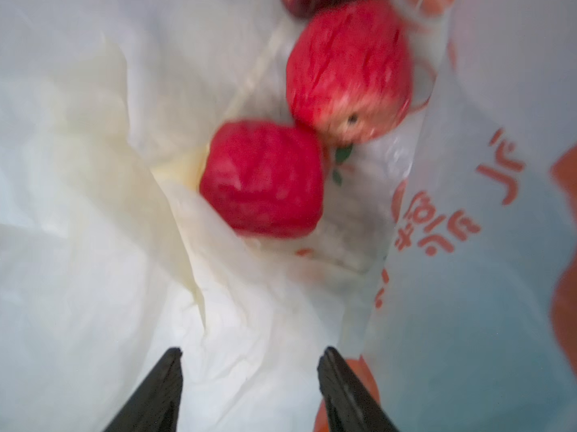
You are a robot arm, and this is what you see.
The lateral move that lines the hand up with the bright red round apple @ <262, 179> is 0.4 centimetres to the right.
In the wrist camera image, the vertical offset of the bright red round apple @ <262, 179> from the gripper's pointing line is 4.2 centimetres up.
Looking down the gripper's axis, the fingertips are behind the bright red round apple @ <262, 179> by 6.6 centimetres.
